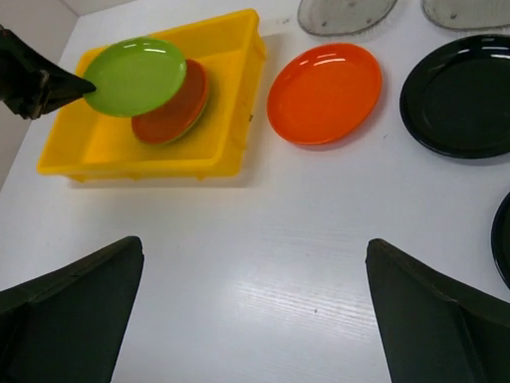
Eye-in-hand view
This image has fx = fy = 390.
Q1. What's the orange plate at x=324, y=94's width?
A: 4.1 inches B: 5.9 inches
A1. B

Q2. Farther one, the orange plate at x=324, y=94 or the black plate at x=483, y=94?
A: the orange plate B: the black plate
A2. A

